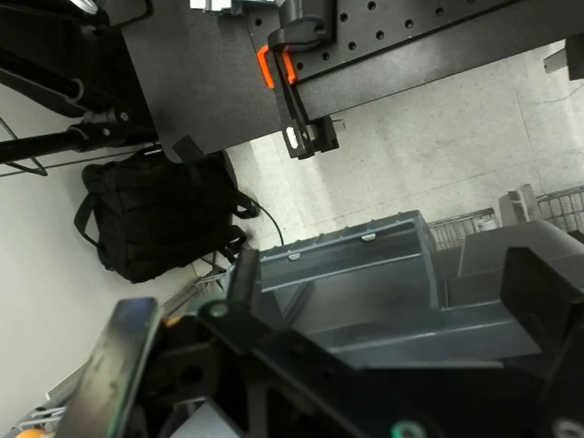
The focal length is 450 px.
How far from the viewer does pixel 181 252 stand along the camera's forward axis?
3.539 feet

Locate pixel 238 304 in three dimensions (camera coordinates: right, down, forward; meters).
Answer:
(-0.014, 0.022, 0.115)

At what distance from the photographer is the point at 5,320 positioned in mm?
816

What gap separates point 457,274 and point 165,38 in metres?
0.356

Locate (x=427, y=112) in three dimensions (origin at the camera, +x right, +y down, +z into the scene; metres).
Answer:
(0.332, -0.261, 1.087)

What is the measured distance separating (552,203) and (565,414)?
3.570 feet

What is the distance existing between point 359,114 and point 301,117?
76.3 cm

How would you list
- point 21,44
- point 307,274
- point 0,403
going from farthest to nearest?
point 0,403
point 21,44
point 307,274

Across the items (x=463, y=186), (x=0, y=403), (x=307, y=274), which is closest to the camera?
(x=307, y=274)

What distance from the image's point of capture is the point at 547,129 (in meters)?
1.014

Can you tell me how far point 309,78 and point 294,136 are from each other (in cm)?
6.2

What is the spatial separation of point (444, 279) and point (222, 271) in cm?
107.7

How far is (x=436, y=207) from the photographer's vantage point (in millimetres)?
1124

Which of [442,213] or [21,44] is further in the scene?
[442,213]

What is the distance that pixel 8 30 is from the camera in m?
0.376

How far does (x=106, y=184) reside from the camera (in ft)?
3.159

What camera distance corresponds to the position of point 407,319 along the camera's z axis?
21.4 cm

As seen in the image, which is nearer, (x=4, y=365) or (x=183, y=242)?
(x=4, y=365)

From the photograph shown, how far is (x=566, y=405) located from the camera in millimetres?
71

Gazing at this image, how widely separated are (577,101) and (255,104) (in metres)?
0.885

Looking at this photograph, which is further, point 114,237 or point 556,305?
point 114,237

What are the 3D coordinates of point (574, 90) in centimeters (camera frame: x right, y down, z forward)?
(63.3, -28.8, 98.4)

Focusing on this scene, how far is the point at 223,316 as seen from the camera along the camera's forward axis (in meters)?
0.109
